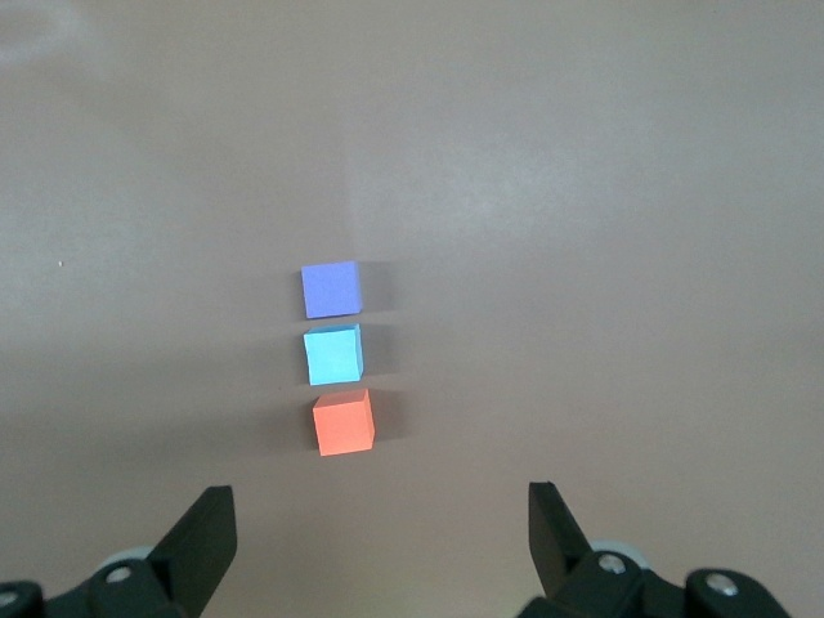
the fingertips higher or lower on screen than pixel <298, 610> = higher
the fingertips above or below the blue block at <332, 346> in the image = below
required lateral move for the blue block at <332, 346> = left
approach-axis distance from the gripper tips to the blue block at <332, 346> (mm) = 433
